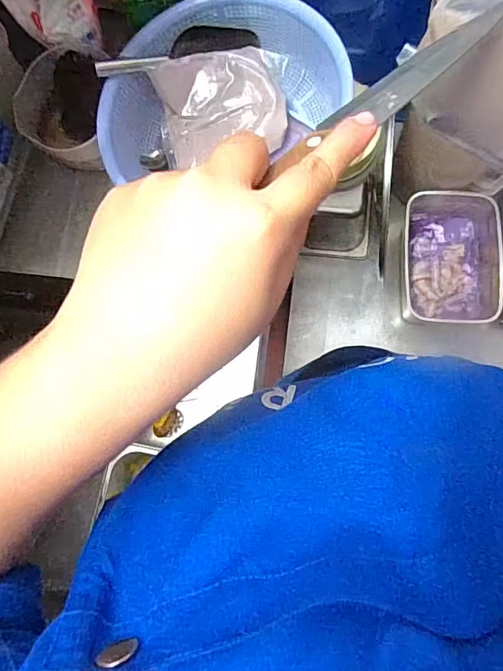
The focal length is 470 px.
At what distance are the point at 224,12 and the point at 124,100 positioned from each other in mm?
173

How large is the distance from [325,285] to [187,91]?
48.5 cm

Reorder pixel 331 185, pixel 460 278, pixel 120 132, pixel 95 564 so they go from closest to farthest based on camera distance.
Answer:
1. pixel 331 185
2. pixel 95 564
3. pixel 120 132
4. pixel 460 278

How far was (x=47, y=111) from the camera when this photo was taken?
665 millimetres

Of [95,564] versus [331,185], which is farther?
[95,564]

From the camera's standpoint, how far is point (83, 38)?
2.179 ft

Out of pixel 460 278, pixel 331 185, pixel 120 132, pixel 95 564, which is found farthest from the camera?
pixel 460 278

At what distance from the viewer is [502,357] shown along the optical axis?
0.95m

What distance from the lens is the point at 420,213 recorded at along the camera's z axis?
0.97 m

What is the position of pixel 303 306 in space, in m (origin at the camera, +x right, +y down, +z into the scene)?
(0.110, -0.061, 0.980)

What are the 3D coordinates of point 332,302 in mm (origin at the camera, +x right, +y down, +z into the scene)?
(172, -69, 980)

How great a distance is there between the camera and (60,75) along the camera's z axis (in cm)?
66.3

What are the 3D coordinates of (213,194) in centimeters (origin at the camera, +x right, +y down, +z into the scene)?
(-1.3, -5.1, 17.0)

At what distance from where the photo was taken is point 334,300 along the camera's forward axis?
0.98 metres

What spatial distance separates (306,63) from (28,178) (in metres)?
0.42

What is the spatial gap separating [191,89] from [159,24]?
0.10m

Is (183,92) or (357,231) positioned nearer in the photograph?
(183,92)

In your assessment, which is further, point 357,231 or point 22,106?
point 357,231

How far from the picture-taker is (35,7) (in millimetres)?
625

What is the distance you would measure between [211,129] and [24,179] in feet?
0.89

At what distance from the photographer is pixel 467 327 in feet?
3.13

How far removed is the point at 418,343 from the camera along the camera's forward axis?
96.5 cm

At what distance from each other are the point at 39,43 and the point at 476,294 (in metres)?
0.86
